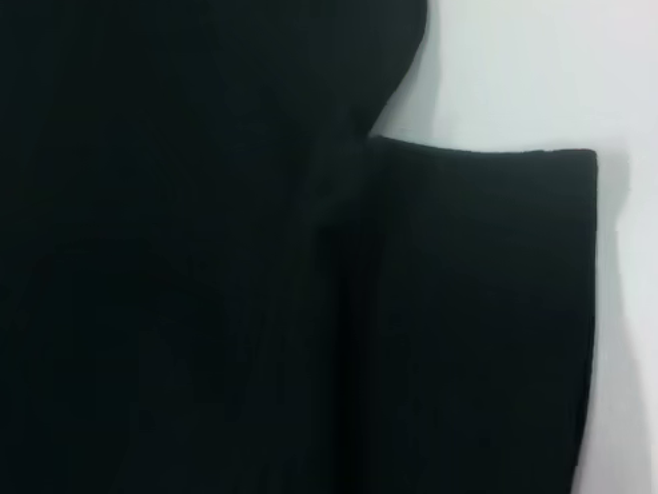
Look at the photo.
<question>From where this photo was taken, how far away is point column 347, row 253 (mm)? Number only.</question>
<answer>236</answer>
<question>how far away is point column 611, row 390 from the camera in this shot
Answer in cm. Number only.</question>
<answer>20.2</answer>
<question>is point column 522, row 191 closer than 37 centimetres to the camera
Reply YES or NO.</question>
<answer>YES</answer>
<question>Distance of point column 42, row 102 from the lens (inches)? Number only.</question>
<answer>11.5</answer>
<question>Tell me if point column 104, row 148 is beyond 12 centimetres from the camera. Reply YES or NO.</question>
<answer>YES</answer>
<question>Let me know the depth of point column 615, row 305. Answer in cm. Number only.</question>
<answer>20.8</answer>
